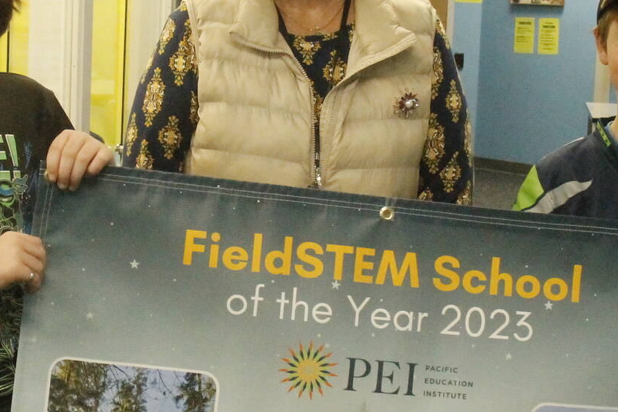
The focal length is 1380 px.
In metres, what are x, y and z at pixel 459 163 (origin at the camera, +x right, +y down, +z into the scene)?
(0.20, -0.06, 1.84)

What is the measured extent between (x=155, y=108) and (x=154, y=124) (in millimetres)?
20

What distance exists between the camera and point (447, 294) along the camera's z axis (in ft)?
4.85

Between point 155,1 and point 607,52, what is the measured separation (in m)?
3.04

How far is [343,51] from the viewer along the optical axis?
176cm

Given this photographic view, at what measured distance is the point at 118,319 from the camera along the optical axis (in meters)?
1.44

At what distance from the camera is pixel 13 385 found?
1.51 meters

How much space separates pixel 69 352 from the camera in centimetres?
143

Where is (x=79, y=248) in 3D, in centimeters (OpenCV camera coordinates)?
(-24, 4, 144)

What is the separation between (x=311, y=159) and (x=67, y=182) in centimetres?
39

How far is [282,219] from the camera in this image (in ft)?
4.79

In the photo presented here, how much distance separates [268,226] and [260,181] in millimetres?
253

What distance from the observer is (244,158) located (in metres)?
1.72

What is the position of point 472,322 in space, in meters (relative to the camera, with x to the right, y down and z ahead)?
(0.17, 0.12, 1.48)

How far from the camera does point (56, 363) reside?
1428 mm

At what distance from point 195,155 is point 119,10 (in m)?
2.66

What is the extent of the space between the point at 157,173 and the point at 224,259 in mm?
116

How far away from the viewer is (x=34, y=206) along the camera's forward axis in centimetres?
145
